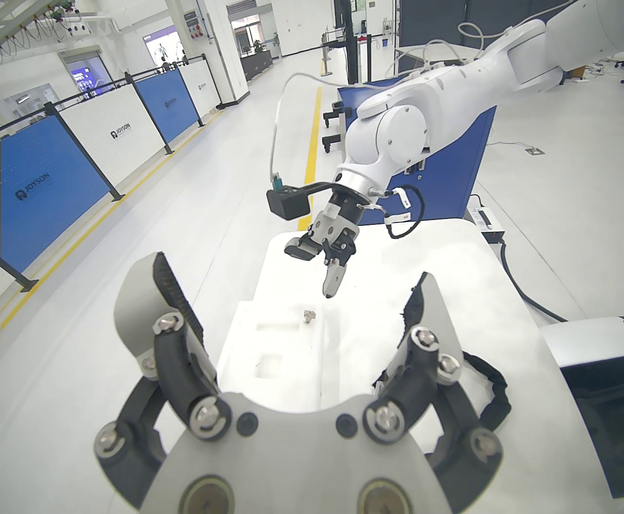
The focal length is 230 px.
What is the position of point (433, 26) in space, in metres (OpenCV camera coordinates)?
(1.803, -3.141, 2.831)

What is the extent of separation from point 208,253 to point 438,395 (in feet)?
5.97

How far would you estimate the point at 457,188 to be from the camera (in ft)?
3.77

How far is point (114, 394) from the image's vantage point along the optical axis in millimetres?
1112

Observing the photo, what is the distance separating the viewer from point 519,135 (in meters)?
2.17

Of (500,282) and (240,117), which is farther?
(240,117)

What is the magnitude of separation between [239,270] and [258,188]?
42.61 inches

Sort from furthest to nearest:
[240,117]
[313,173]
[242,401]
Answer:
[240,117], [313,173], [242,401]

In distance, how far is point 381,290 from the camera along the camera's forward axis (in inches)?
21.56

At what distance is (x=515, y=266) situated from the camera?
121.3 centimetres

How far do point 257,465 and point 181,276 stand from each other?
178.0 cm

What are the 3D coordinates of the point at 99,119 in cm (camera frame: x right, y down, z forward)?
(-246.0, -176.0, 269.3)

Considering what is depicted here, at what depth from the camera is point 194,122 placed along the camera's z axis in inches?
174.31

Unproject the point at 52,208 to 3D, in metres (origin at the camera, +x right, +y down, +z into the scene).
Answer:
(-2.560, -0.547, 2.249)

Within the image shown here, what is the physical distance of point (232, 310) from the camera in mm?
1342

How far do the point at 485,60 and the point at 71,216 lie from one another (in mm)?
3498

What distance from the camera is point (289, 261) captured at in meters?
0.68

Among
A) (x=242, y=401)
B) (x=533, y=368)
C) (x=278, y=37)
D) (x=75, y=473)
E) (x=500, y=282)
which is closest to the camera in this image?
(x=242, y=401)

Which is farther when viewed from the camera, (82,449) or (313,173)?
(313,173)

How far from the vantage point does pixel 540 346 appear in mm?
391

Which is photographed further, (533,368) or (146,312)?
(533,368)

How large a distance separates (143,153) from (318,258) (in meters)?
3.86

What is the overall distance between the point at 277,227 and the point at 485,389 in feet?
5.22
